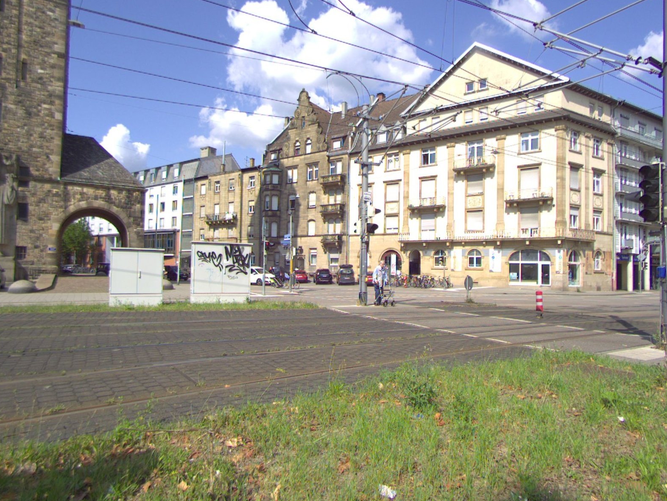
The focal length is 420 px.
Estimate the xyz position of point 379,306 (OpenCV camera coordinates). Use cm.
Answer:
(161, 188, 1467)

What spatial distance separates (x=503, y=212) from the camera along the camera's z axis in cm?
4186

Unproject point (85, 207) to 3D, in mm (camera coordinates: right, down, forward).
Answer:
(-19335, -3223, 31757)

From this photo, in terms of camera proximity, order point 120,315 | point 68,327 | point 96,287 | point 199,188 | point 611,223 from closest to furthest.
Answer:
point 68,327 → point 120,315 → point 96,287 → point 611,223 → point 199,188

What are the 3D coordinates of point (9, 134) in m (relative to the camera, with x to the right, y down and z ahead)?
(-20.77, -7.14, 26.05)

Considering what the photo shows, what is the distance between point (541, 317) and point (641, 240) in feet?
146

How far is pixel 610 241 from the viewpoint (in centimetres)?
4377

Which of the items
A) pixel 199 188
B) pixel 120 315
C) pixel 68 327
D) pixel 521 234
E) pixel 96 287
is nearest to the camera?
pixel 68 327

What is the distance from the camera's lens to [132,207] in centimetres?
2975

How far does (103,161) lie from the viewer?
30.1 m

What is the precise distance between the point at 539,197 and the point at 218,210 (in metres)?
44.7

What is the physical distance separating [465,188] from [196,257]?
35.9 meters

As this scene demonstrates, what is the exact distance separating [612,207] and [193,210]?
57.4m

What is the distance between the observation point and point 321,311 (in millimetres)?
12889

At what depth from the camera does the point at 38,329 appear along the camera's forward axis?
26.5ft

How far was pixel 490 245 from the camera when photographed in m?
42.3

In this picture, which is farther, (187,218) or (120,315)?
(187,218)

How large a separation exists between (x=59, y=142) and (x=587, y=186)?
4572 centimetres

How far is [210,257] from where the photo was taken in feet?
46.5

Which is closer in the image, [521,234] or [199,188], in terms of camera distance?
[521,234]

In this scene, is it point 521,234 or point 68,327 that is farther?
point 521,234

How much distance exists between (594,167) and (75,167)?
4608 cm

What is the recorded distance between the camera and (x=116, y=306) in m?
12.0
